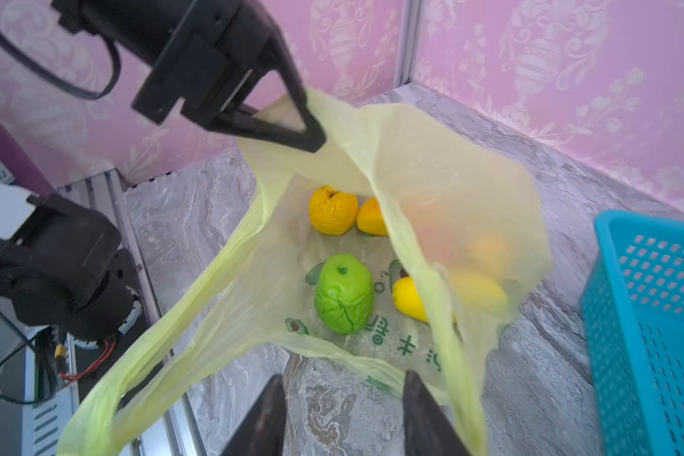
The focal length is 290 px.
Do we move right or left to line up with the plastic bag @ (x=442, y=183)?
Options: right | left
right

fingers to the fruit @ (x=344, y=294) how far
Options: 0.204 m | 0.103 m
0.204 m

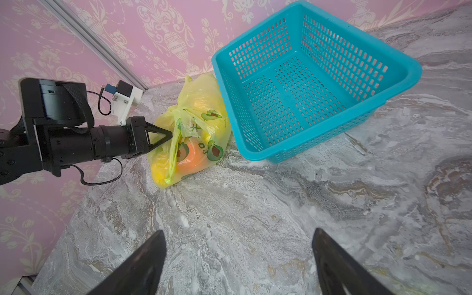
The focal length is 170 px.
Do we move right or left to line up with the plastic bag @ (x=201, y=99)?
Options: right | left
left

